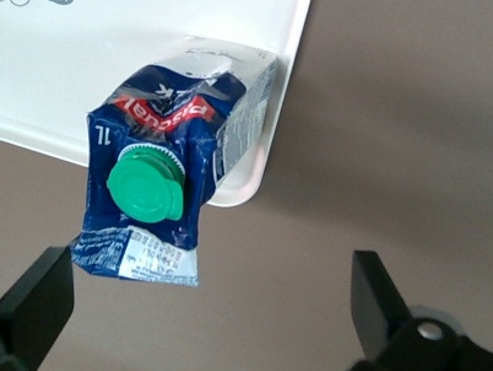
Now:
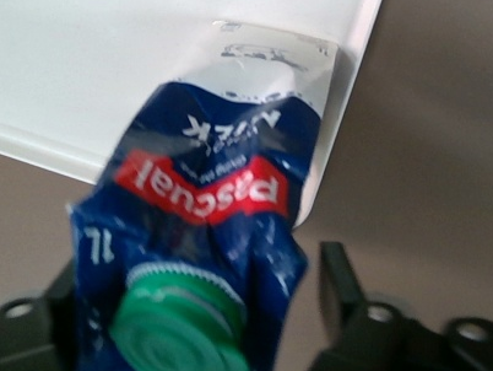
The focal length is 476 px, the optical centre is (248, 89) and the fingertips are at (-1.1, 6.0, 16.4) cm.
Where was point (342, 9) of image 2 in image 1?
[278, 28]
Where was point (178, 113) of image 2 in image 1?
[153, 81]
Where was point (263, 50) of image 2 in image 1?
[214, 50]
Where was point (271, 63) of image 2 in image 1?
[218, 56]
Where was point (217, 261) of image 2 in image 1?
[169, 144]
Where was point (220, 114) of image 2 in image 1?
[180, 84]
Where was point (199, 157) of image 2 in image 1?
[164, 104]
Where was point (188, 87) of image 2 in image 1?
[160, 68]
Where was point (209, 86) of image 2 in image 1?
[174, 68]
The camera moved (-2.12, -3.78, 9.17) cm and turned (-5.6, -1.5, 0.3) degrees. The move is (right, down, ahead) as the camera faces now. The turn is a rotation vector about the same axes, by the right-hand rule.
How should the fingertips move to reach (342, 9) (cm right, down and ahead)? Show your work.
Match in image 1: (278, 28)
Lens distortion: small
With the camera's turn undone = (278, 28) rotated by (5.6, 1.5, -0.3) degrees = (291, -20)
Disparity in x = 291 - 342 = -51 px
Pixels from centre = 291 - 248 = 43 px
Depth = (focal length * move right - pixels from centre * move ahead) / disparity = (476 * (-2.12) - 43 * 9.17) / (-51) = (-1009.12 - 394.31) / (-51) = -1403.43 / (-51) = 27.5 cm
Right of the camera = (x - centre x) * depth / focal length = (342 - 248) * 27.5 / 476 = 5.4 cm
Down from the camera = (y - centre y) * depth / focal length = (9 - 89) * 27.5 / 476 = -4.6 cm
From the fingertips = (right, down, depth) - fingertips = (5.4, -4.6, 27.5) - (-1.1, 6.0, 16.4) = (6.5, -10.6, 11.1) cm
If I closed now, would that point be between the fingertips? no
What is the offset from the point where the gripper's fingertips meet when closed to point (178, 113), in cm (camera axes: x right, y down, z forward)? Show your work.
Match in image 1: (153, 81)
Lens distortion: small
With the camera's turn undone = (153, 81) rotated by (5.6, 1.5, -0.3) degrees = (165, 35)
Disparity in y = 35 - 113 = -78 px
Pixels from centre = 35 - 89 = -54 px
Depth = (focal length * move down - pixels from centre * move ahead) / disparity = (476 * (-3.78) - (-54) * 9.17) / (-78) = (-1799.28 - (-495.18)) / (-78) = -1304.1 / (-78) = 16.7 cm
Right of the camera = (x - centre x) * depth / focal length = (178 - 248) * 16.7 / 476 = -2.5 cm
Down from the camera = (y - centre y) * depth / focal length = (113 - 89) * 16.7 / 476 = 0.8 cm
From the fingertips = (right, down, depth) - fingertips = (-2.5, 0.8, 16.7) - (-1.1, 6.0, 16.4) = (-1.4, -5.2, 0.3) cm
If I closed now, would that point be between the fingertips? no
